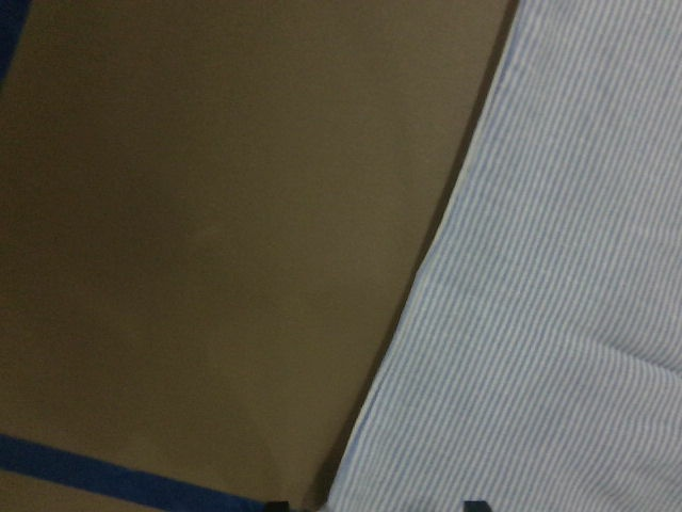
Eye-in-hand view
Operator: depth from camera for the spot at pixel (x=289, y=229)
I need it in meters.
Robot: I'd estimate 0.148 m.
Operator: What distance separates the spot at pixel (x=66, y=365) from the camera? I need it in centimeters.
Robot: The spot at pixel (x=66, y=365) sits about 14.1 cm away.
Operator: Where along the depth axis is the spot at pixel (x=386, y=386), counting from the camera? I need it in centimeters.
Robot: Maybe 15.5 cm.
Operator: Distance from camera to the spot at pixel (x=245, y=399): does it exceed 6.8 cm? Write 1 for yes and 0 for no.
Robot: 1
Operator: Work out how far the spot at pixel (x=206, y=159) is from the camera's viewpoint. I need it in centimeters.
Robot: Around 14.3 cm.
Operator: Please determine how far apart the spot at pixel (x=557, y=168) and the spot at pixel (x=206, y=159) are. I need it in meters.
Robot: roughly 0.110 m
